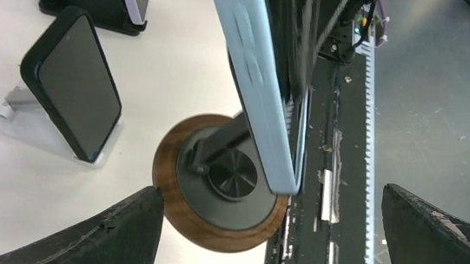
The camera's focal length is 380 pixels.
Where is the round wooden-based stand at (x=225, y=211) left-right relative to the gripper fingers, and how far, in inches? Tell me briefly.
Around 1.1 in left.
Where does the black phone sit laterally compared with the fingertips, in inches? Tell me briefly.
It's 6.3 in left.
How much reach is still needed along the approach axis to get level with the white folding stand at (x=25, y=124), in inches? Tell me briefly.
Still 7.2 in.
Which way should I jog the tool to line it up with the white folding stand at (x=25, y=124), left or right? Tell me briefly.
I'm going with left.
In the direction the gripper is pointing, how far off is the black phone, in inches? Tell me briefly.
Looks like 5.9 in.
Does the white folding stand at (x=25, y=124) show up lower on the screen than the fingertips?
No.
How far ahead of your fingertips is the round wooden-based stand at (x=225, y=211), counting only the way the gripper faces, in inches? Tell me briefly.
About 1.2 in.
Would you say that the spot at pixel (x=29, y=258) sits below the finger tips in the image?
Yes.
